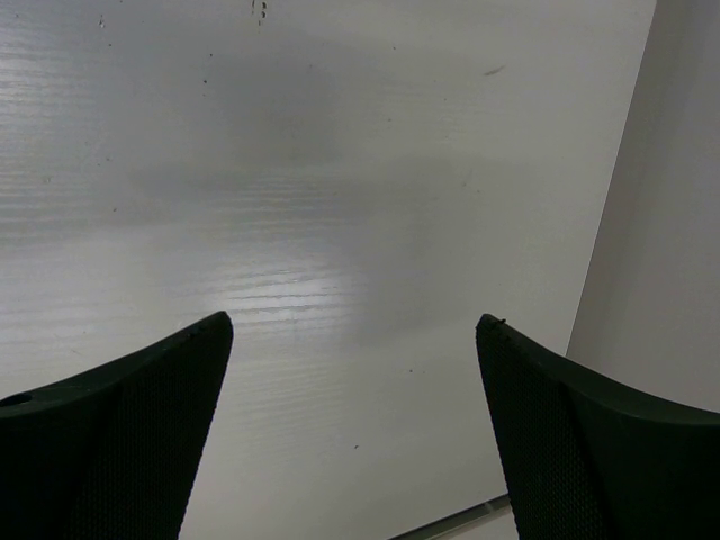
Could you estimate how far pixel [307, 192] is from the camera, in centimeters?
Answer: It's about 20.5 cm away.
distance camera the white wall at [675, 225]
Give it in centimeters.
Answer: The white wall at [675, 225] sits about 28.5 cm away.
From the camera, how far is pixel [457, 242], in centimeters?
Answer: I'd say 25.3 cm.
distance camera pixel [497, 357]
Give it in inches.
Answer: Close to 4.9 in.
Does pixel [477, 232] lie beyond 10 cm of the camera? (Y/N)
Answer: Y
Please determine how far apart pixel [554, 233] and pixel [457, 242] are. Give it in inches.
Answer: Roughly 3.0 in in a straight line.
